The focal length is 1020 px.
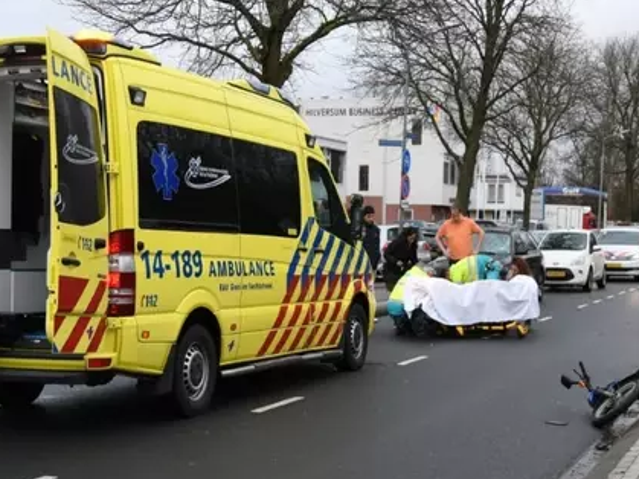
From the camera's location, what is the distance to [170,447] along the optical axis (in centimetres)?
747

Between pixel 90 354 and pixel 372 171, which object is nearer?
pixel 90 354

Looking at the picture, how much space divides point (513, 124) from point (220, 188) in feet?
109

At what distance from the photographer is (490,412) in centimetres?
913

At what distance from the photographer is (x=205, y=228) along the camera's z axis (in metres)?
8.45

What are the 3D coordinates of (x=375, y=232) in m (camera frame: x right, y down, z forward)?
(1.10, -0.13, 19.83)

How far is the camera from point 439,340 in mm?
14674

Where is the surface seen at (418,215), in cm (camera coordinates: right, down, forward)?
(739, -176, 7563)

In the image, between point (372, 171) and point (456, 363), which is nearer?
point (456, 363)

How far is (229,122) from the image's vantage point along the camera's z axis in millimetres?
8971

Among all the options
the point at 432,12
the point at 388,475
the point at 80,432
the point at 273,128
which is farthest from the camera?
the point at 432,12

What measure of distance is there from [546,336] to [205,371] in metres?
8.06

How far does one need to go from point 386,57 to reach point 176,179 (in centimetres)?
2152

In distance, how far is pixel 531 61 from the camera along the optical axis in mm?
31989

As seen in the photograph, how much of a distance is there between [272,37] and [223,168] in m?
11.6

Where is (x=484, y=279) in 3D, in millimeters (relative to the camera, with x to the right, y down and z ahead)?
(2441, 598, 15033)

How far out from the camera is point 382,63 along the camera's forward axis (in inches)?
1166

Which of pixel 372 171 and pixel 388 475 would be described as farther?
pixel 372 171

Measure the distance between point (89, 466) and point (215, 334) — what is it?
2.03 metres

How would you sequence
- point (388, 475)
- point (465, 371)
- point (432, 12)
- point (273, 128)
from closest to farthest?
point (388, 475), point (273, 128), point (465, 371), point (432, 12)

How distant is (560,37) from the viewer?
34364 millimetres

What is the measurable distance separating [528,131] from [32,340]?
41177 mm

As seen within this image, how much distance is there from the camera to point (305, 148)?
10.4 meters
